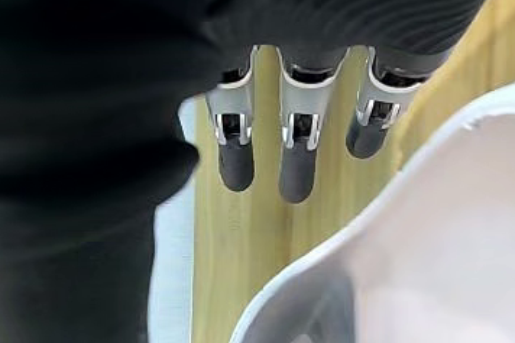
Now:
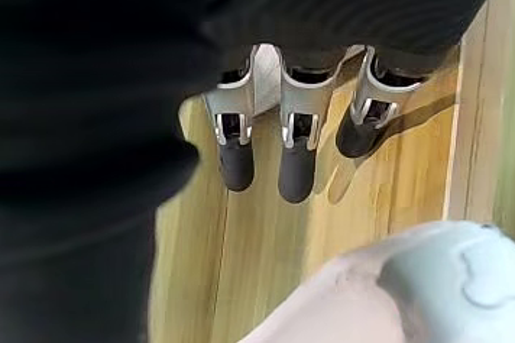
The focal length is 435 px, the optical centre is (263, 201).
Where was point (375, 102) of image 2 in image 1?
on the gripper
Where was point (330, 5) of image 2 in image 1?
on the gripper
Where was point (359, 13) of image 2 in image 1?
on the gripper
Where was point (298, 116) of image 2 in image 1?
on the gripper
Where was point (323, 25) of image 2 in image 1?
on the gripper
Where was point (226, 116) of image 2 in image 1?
on the gripper
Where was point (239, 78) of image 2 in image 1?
on the gripper
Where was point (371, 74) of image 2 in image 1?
on the gripper
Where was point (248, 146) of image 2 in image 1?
on the gripper
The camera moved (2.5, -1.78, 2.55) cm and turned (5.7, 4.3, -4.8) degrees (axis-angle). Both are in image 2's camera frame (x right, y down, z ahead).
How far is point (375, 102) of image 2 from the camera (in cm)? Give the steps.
Same point in image 1: it moves with the camera, so can't triangulate
Depth ~ 12.6 cm
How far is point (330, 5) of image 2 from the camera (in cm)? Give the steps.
Same point in image 1: it moves with the camera, so can't triangulate
Depth ~ 6.6 cm
